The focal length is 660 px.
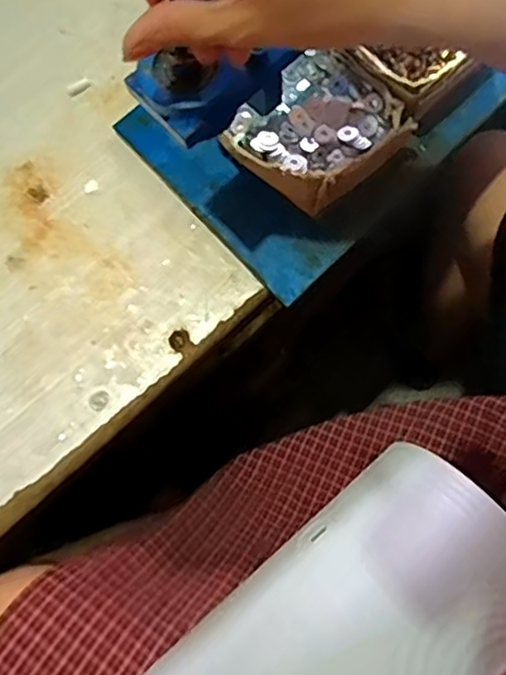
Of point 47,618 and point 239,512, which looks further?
point 239,512

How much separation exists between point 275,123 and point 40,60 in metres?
0.224

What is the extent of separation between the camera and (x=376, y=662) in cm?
32.7

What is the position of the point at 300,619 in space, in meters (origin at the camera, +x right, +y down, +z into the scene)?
(0.023, 0.125, 0.341)

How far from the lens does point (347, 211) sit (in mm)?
982

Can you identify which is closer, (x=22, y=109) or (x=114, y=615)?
(x=114, y=615)

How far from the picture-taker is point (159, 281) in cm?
49.9

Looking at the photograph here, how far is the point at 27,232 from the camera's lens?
51.6 cm

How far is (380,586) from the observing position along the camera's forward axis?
340 mm

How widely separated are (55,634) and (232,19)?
372 millimetres

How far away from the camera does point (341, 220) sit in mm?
988

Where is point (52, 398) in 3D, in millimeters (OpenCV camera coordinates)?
(-140, 36, 492)

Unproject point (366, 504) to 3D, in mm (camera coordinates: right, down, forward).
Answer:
(61, 83, 372)

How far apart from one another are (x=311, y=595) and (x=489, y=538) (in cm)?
9.0

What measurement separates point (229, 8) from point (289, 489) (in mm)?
459

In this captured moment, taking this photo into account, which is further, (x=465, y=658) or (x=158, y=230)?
(x=158, y=230)

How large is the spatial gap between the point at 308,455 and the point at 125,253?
0.264 m

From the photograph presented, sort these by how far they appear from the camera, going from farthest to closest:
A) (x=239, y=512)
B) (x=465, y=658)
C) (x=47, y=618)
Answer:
(x=239, y=512), (x=47, y=618), (x=465, y=658)

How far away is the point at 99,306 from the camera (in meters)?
0.501

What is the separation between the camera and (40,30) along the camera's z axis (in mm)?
541

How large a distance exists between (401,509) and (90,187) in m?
0.329

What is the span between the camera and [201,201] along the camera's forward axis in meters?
0.496

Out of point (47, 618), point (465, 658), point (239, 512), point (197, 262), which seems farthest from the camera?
point (239, 512)
